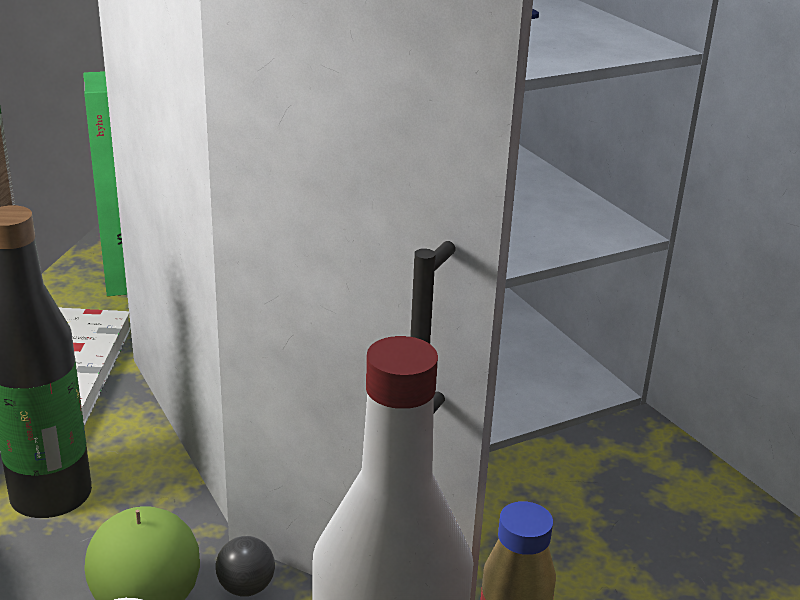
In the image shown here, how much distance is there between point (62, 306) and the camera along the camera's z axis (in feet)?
3.52

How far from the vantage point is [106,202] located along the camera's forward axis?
104.1cm

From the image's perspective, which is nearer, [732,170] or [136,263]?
[732,170]

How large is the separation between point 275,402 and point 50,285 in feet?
1.59

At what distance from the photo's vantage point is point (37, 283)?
29.17 inches

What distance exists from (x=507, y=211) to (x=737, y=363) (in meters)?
0.36

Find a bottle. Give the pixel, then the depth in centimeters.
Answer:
(37,383), 75.5 centimeters

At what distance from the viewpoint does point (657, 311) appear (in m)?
0.92

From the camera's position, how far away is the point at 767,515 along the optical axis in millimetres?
844

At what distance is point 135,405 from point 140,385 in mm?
30

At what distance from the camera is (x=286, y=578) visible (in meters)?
0.77

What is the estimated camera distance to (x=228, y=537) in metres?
0.80

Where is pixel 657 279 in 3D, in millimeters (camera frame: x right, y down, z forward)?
(211, -17, 907)

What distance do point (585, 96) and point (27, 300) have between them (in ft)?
1.59

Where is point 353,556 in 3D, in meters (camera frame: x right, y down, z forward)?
(-0.021, 0.114, 0.494)

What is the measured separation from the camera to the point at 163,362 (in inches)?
35.12

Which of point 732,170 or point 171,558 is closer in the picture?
point 171,558

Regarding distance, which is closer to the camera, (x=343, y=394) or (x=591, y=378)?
(x=343, y=394)
